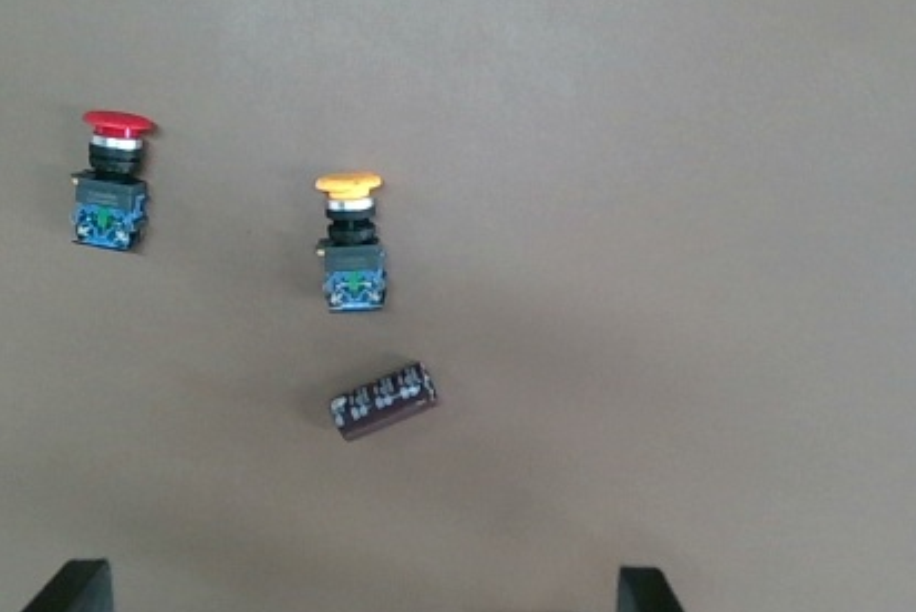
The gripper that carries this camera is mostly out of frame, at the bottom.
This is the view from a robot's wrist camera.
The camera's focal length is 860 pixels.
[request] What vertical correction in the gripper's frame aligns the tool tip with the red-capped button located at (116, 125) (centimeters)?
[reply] Go 10.6 cm up.
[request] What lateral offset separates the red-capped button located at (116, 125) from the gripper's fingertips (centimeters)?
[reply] 16.5 cm to the left or so.
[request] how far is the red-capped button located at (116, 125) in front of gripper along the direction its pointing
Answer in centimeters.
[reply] About 34.1 cm along the axis.
